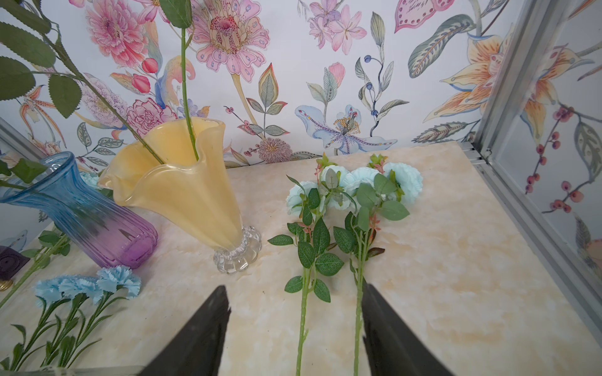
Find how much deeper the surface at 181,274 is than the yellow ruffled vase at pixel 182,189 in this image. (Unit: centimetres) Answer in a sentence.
From the viewpoint, the surface at 181,274 is farther than the yellow ruffled vase at pixel 182,189 by approximately 16.9 centimetres.

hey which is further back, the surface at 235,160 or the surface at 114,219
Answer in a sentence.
Between the surface at 235,160 and the surface at 114,219, the greater distance from the camera belongs to the surface at 235,160.

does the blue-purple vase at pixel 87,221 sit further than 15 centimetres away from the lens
Yep

